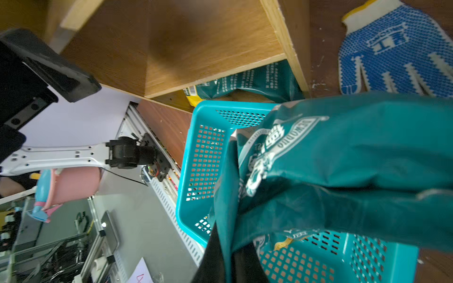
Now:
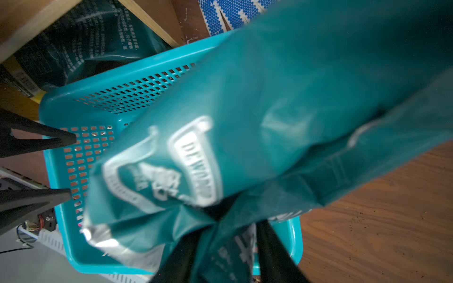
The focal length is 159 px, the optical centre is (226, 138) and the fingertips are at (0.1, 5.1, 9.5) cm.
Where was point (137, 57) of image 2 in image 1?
[273, 95]
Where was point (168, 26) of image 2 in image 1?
[306, 73]
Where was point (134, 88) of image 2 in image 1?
[255, 116]
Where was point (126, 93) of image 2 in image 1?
[247, 117]
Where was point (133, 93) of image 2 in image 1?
[252, 118]
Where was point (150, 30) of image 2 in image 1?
[293, 76]
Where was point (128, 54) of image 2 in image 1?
[267, 92]
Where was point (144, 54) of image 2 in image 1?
[280, 95]
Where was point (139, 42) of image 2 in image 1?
[279, 83]
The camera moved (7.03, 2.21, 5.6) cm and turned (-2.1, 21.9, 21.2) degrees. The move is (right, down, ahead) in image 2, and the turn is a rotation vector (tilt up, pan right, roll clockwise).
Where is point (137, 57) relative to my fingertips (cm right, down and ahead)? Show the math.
Same point in image 1: (273, 95)
Lens distortion: small
With the camera's turn undone = (273, 95) rotated by (2.1, -21.9, -21.2) degrees = (193, 87)
Disparity in x = 193 − 137 = 56 px
Pixels from centre = 193 − 226 = -33 px
Depth = (focal length × move right − pixels from centre × move ahead) / disparity = (159 × 7.03 − (-33) × 5.6) / 56 = (1117.77 − (-184.8)) / 56 = 1302.57 / 56 = 23.3 cm
Right of the camera ≈ -13.1 cm
Down from the camera ≈ -11.1 cm
Offset = (right, down, depth) − fingertips = (-13.1, -11.1, 23.3) − (0.1, 5.1, 9.5) = (-13.2, -16.2, 13.8) cm
Between the fingers? no
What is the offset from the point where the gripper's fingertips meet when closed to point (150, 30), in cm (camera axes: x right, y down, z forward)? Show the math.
Same point in image 1: (293, 76)
Lens distortion: small
With the camera's turn undone = (293, 76) rotated by (2.1, -21.9, -21.2) degrees = (204, 64)
Disparity in x = 204 − 150 = 54 px
Pixels from centre = 204 − 226 = -22 px
Depth = (focal length × move right − pixels from centre × move ahead) / disparity = (159 × 7.03 − (-22) × 5.6) / 54 = (1117.77 − (-123.2)) / 54 = 1240.97 / 54 = 23.0 cm
Right of the camera ≈ -11.1 cm
Down from the camera ≈ -14.7 cm
Offset = (right, down, depth) − fingertips = (-11.1, -14.7, 23.0) − (0.1, 5.1, 9.5) = (-11.2, -19.8, 13.5) cm
Between the fingers? no
